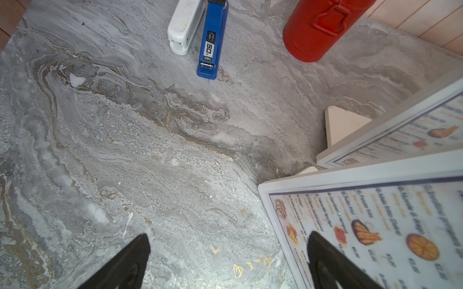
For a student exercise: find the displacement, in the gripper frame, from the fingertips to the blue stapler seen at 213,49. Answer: left by 2.1 cm / up by 10.1 cm / forward by 20.4 cm
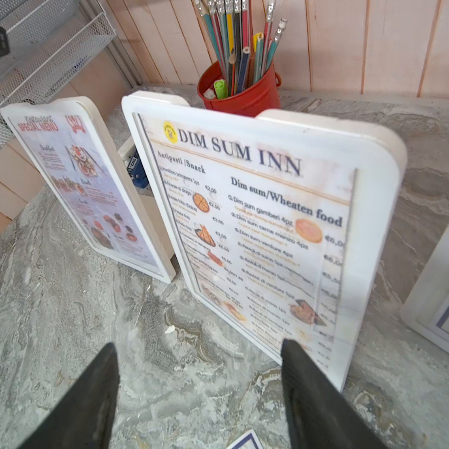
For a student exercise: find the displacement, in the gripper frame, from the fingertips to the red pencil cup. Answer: right by 6.4 cm / up by 4.8 cm / forward by 27.1 cm
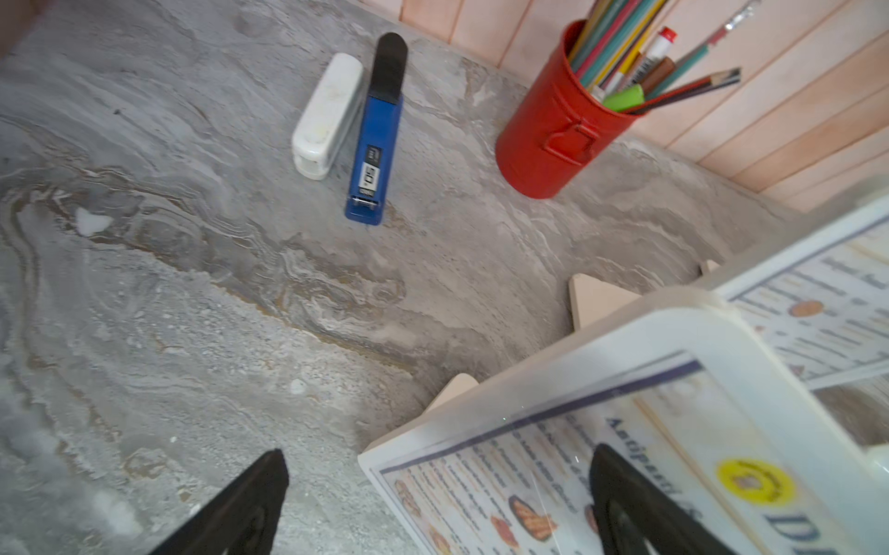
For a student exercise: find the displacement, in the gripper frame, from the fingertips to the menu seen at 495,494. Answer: right by 2.6 cm / down by 5.1 cm / forward by 2.1 cm
